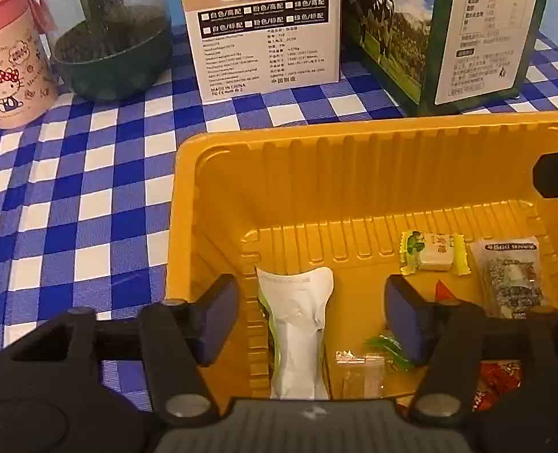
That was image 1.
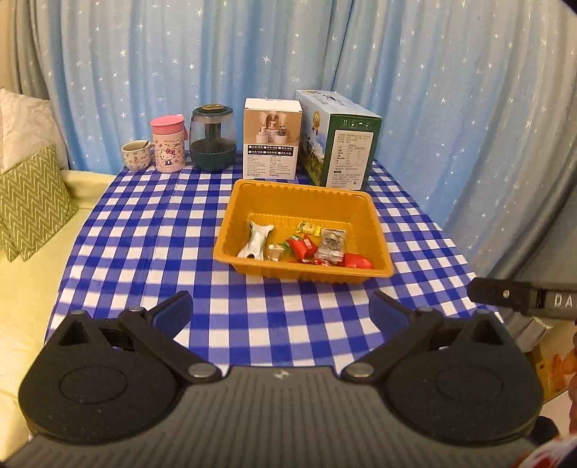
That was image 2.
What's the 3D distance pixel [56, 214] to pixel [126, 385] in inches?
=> 49.7
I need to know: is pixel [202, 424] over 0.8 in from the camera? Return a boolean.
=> True
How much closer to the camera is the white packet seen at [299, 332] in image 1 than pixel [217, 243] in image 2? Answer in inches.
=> 6.8
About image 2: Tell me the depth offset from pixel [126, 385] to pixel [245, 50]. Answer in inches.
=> 27.1
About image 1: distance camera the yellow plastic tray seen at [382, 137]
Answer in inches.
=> 9.6
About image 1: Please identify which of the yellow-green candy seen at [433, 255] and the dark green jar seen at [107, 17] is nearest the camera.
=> yellow-green candy
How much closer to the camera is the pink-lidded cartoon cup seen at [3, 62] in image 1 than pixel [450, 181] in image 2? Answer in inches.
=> 24.1
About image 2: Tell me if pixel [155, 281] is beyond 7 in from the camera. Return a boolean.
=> True
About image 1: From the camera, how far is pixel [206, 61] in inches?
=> 13.8
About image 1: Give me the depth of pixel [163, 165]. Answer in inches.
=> 13.2
